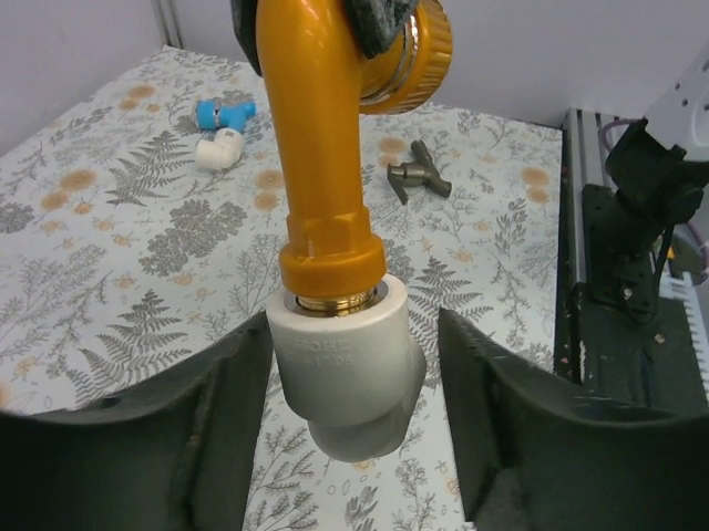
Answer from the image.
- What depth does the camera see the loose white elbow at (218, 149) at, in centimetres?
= 53.6
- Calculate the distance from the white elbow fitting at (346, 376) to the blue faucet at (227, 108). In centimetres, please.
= 58.4
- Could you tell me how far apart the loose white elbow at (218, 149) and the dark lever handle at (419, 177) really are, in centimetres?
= 25.2
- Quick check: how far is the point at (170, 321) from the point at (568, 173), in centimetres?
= 54.6
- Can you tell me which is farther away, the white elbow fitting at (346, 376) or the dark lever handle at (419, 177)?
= dark lever handle
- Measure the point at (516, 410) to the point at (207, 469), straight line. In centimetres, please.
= 5.5
